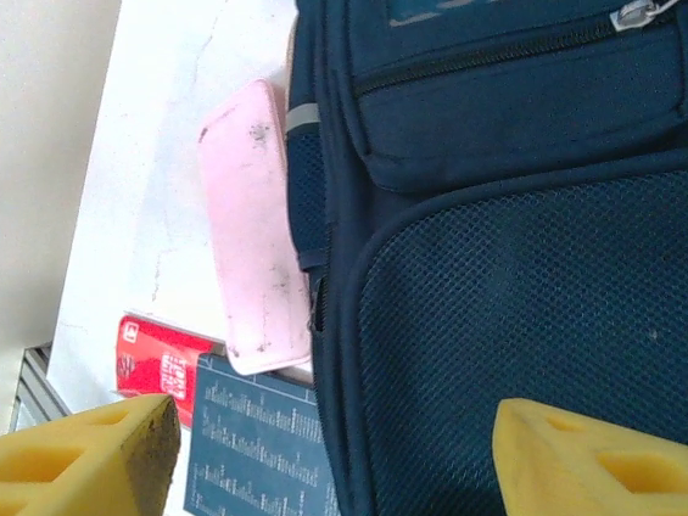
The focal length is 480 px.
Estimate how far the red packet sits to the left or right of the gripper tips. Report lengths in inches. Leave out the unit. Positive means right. -6.5
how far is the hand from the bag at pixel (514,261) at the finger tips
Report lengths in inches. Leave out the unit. 3.6
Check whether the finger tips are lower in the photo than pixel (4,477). no
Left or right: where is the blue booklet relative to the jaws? left
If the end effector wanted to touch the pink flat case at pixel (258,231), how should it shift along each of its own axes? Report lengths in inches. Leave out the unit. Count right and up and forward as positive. (-2.1, -2.6, 9.2)
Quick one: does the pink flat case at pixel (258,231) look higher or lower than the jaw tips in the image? higher
